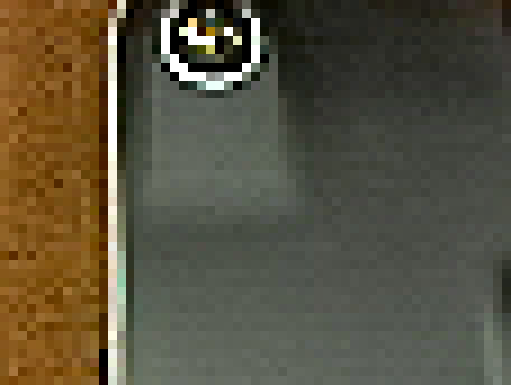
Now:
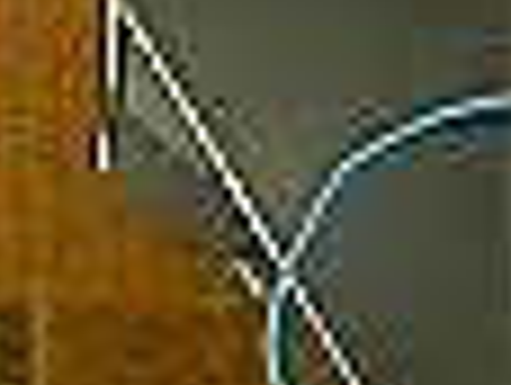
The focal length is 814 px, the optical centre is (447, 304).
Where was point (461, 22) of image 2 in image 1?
[435, 362]
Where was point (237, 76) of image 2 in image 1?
out of view
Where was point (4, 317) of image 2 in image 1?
out of view
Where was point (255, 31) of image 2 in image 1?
out of view
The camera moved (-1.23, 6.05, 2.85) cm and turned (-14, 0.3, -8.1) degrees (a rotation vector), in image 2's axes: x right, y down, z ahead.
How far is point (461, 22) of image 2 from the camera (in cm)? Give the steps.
Match in image 1: (435, 362)
Lens distortion: small
Without the rotation = (435, 362) rotated by (14, -0.3, 8.1) degrees = (437, 160)
Parallax in y = 160 - 22 = 138 px
Pixels from centre = 160 - 304 = -144 px
Depth = (focal length * move down - pixels from centre * move ahead) / parallax = (814 * 6.05 - (-144) * 2.85) / 138 = (4924.7 - (-410.4)) / 138 = 5335.1 / 138 = 38.7 cm
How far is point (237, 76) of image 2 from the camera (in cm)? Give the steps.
Match in image 1: out of view, so can't triangulate
Depth by eye: about 36.9 cm
